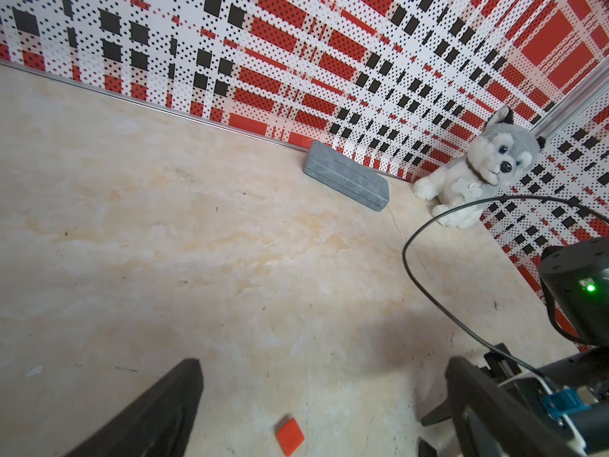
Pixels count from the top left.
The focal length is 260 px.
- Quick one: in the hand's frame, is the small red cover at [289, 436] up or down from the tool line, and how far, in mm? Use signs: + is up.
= -139
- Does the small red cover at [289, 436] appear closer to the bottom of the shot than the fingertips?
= yes
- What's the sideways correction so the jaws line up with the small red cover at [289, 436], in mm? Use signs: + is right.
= -26
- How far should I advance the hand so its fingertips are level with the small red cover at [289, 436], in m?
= 0.047
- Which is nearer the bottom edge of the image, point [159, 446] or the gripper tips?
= point [159, 446]
